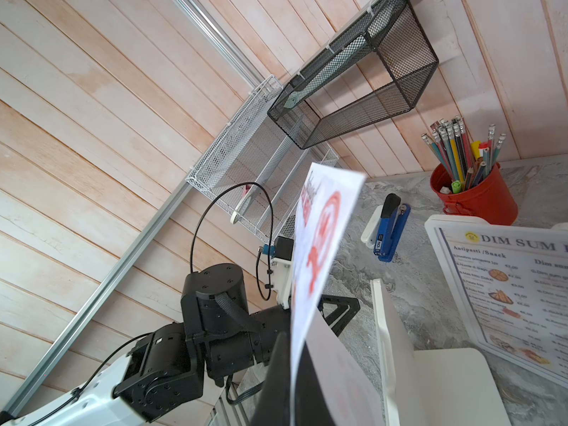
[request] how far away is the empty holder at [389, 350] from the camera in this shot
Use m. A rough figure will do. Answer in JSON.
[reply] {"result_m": 0.24}
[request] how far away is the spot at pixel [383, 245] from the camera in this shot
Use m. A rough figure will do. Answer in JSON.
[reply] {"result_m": 0.54}
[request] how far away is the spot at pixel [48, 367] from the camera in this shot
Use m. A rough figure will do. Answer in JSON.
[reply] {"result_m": 0.54}
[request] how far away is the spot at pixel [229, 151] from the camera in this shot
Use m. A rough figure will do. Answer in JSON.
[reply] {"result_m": 0.64}
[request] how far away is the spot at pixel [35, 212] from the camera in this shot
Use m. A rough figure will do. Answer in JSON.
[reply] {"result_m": 0.55}
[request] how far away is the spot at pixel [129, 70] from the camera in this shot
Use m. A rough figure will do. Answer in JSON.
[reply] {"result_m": 0.62}
